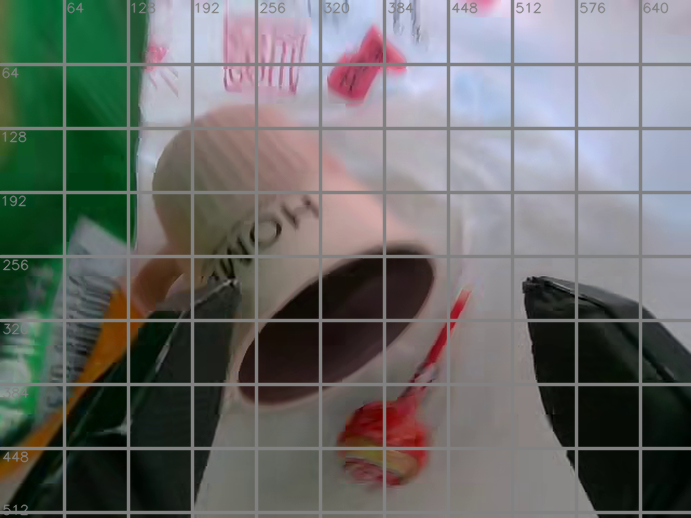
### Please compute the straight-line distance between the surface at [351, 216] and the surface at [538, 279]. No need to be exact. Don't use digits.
Five centimetres.

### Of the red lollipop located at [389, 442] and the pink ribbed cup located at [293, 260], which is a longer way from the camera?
The red lollipop.

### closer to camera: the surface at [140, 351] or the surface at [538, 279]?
The surface at [140, 351].

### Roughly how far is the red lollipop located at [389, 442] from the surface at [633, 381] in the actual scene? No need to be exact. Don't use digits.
Nine centimetres.

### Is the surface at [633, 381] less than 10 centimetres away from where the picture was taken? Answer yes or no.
Yes.

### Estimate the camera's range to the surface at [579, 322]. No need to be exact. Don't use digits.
Eight centimetres.

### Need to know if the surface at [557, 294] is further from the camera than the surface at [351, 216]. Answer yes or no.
No.

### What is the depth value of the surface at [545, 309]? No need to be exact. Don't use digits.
Nine centimetres.

